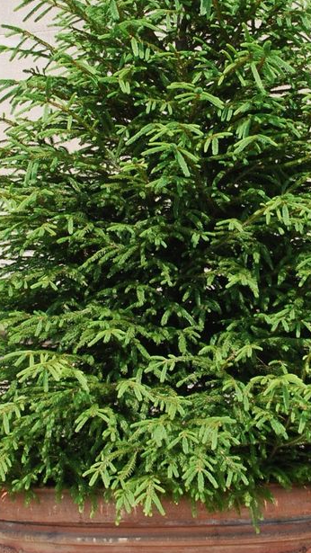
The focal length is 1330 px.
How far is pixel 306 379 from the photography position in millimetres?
3774

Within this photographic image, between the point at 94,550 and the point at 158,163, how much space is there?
1107 millimetres

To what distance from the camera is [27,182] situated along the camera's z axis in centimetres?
385

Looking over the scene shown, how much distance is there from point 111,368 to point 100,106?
2.56 ft

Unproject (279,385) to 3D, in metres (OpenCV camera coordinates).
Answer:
(0.33, 0.29, 3.59)

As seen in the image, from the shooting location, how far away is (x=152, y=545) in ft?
11.8

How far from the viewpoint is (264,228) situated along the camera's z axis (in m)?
3.84

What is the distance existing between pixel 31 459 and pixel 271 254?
3.04ft

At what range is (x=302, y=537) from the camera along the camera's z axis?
367 centimetres

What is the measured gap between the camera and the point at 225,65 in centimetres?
389

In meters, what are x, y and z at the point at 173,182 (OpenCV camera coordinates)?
(0.05, -0.27, 3.79)

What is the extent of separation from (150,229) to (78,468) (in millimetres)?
698

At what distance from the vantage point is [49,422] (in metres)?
3.56

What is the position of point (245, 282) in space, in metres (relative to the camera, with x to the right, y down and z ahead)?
(0.25, 0.02, 3.66)

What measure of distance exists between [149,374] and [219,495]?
0.45 m

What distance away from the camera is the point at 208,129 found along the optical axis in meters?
3.91

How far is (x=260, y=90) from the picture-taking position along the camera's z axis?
3.67m

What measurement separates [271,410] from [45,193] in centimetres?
91
